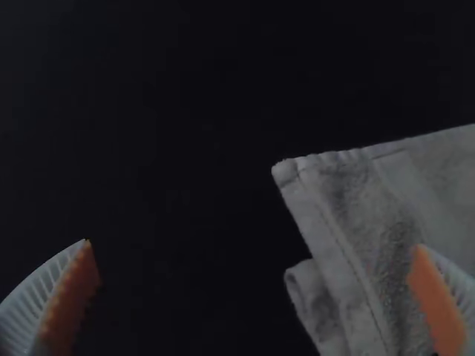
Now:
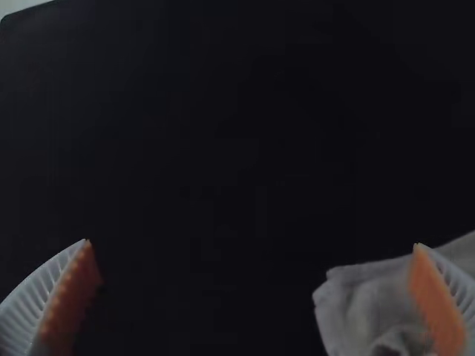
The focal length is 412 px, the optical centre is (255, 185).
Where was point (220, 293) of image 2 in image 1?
[98, 212]
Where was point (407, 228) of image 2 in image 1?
[358, 115]
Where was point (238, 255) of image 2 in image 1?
[122, 157]
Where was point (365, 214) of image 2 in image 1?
[299, 96]
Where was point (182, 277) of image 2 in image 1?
[52, 193]
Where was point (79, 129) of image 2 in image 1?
out of view
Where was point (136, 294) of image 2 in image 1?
[1, 223]
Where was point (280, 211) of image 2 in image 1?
[180, 94]
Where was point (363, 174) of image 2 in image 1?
[295, 47]
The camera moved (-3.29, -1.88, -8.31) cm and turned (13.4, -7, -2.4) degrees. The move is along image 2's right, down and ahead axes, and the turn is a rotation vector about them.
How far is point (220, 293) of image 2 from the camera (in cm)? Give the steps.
Match in image 1: (98, 212)
Lens distortion: too large to triangulate
Depth ≈ 27.6 cm
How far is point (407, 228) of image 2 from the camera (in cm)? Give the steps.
Match in image 1: (358, 115)
Lens distortion: too large to triangulate
Depth ≈ 32.0 cm
